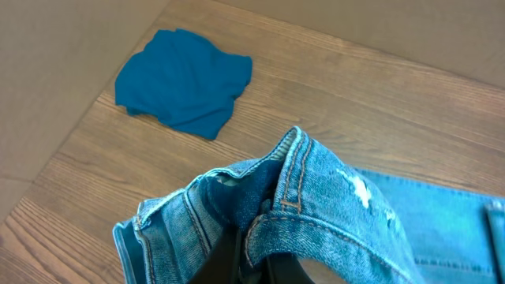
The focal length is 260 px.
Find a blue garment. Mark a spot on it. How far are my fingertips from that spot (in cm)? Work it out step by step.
Where the fingertips would meet: at (251, 233), depth ≈ 9.5 cm
Blue garment: at (183, 80), depth ≈ 55.4 cm
Ahead = object depth - fingertip depth = 55.4 - 9.5 = 45.9 cm
Right of the fingertips ≈ -15.1 cm
Down from the fingertips ≈ -16.9 cm
Total distance = sqrt(ahead^2 + right^2 + down^2) = sqrt(45.9^2 + (-15.1)^2 + (-16.9)^2) = 51.2 cm
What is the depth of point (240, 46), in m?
0.656
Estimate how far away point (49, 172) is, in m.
0.557
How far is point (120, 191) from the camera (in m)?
0.533
